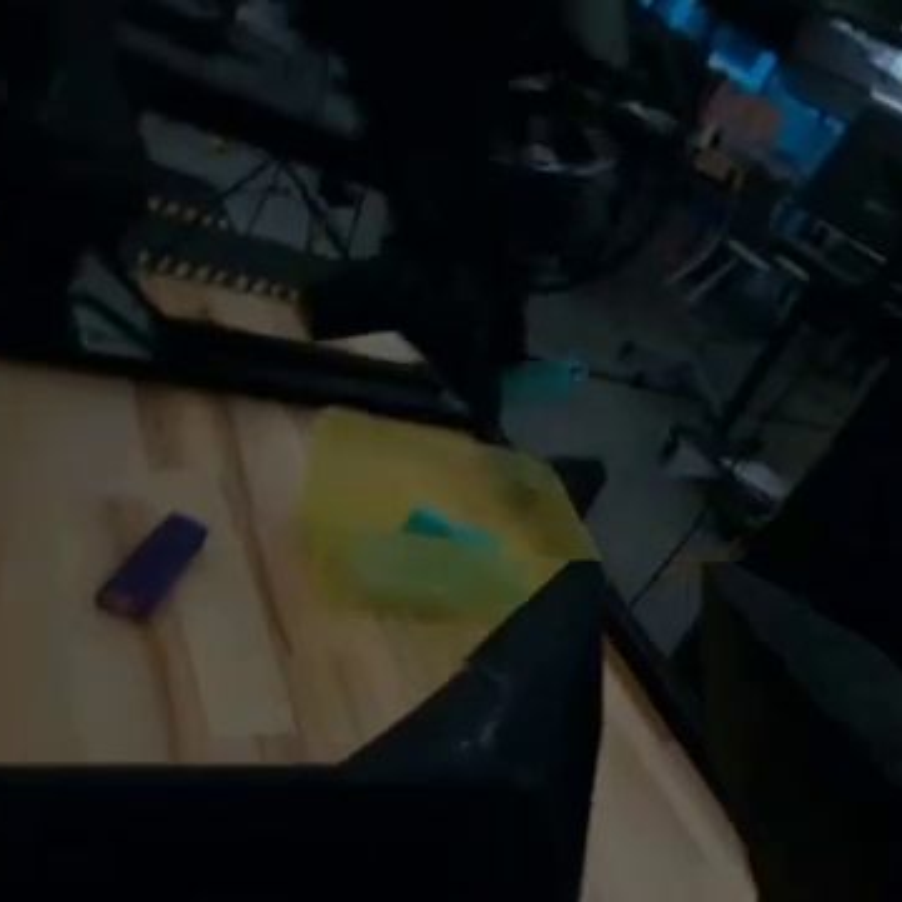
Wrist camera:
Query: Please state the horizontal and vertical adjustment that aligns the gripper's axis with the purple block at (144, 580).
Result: Move 23.5 centimetres left and 15.1 centimetres down.
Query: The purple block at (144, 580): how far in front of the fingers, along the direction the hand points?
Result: I'd say 27.3 centimetres.
